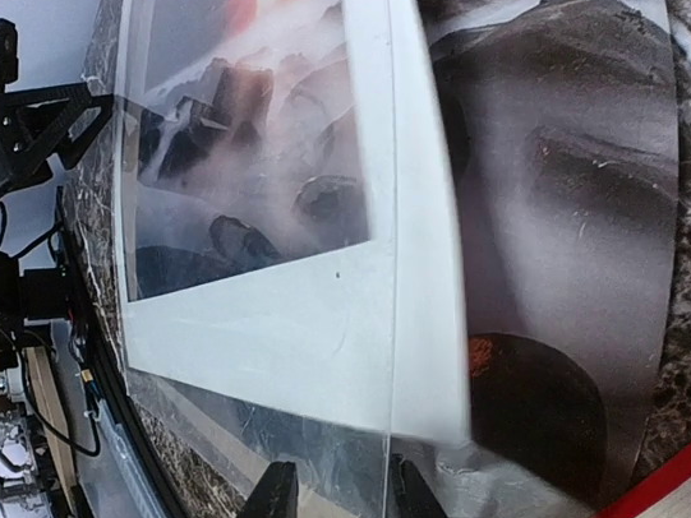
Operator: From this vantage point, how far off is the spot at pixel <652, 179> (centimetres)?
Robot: Approx. 8.0 centimetres.
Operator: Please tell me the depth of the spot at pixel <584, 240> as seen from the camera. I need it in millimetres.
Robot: Approx. 92 millimetres.
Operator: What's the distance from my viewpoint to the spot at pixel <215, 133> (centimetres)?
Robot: Approx. 19.9 centimetres.
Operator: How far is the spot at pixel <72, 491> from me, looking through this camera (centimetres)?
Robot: Approx. 66.4 centimetres.
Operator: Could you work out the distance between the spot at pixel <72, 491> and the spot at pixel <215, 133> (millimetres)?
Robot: Approx. 847 millimetres.
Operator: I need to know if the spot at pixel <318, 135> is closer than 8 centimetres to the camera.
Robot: No.
